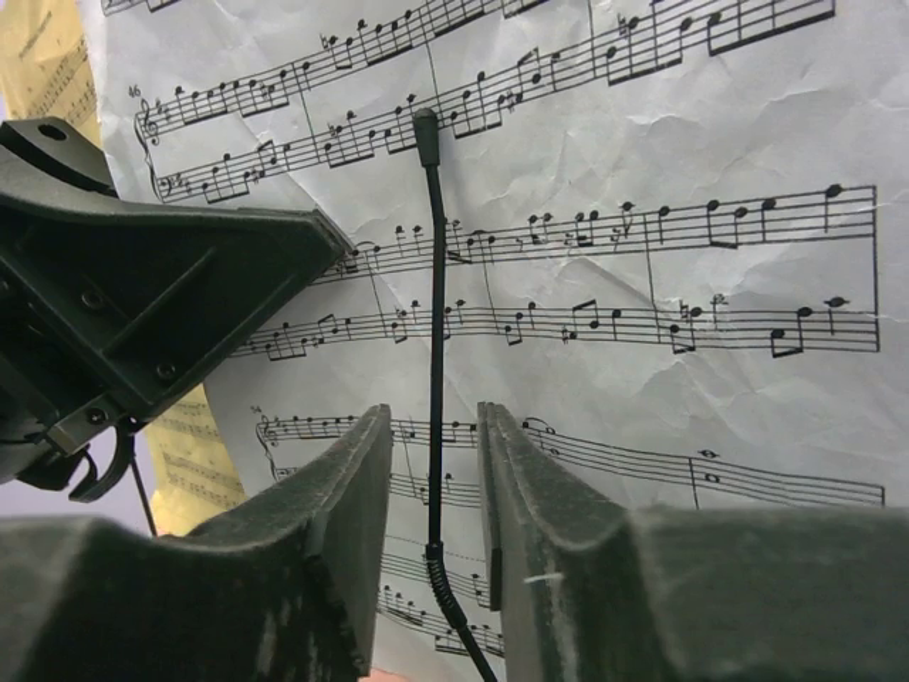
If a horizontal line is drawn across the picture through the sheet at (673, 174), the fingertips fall below it.
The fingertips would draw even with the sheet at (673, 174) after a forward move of 1.4cm.
